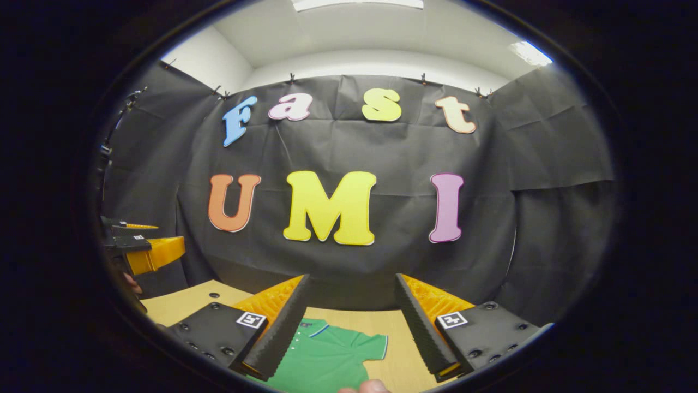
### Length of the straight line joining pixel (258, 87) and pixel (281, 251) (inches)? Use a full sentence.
Between pixel (258, 87) and pixel (281, 251), the distance is 48.1 inches.

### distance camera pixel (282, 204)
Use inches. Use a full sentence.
The estimated depth of pixel (282, 204) from the camera is 25.8 inches.

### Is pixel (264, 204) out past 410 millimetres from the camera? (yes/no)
yes

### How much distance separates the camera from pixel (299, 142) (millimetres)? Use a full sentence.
The estimated depth of pixel (299, 142) from the camera is 714 millimetres.

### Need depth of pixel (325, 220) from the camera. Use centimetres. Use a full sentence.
In this image, the depth of pixel (325, 220) is roughly 63.8 centimetres.

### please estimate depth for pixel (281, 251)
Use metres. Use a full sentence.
Pixel (281, 251) sits 0.613 metres from the camera.

